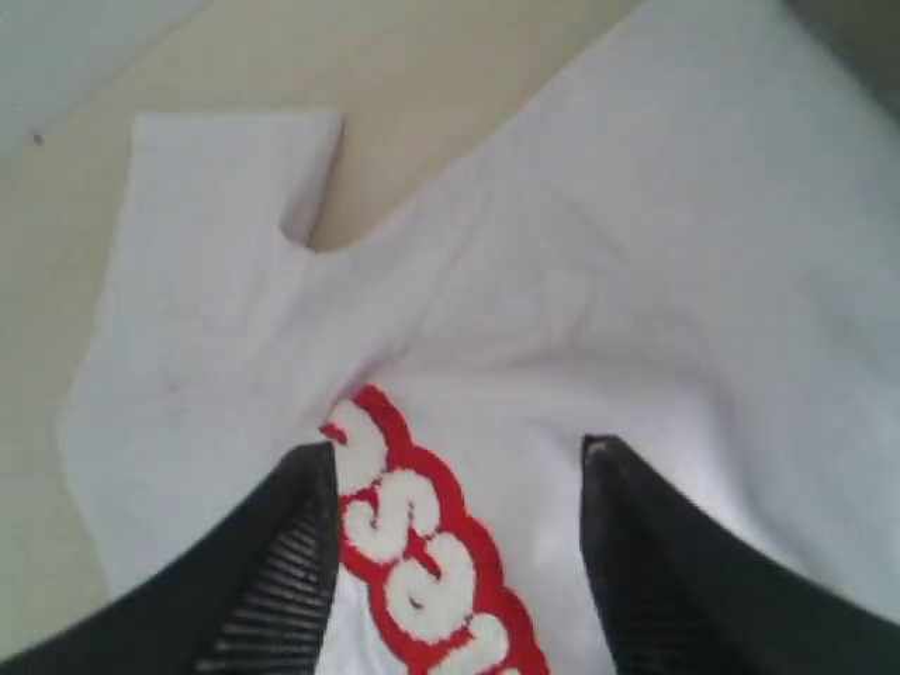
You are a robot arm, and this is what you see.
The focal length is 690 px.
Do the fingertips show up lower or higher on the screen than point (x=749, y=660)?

Higher

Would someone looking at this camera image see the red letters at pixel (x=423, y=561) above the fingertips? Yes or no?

No

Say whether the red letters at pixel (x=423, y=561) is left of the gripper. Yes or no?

Yes

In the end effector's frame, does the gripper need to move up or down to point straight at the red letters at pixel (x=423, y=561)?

Down

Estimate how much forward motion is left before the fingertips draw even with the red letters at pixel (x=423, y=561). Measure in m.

0.132 metres

